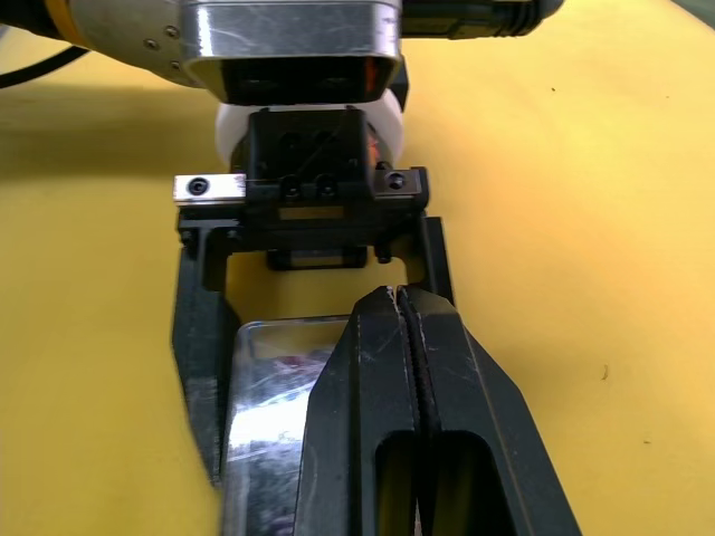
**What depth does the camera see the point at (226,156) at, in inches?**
5.8 in

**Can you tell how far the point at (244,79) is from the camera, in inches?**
3.2 in

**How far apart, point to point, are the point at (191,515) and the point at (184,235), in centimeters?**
7.1 cm

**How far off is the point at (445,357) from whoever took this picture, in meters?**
0.068 m

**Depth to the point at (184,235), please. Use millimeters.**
120 mm

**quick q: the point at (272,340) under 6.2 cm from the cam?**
nope

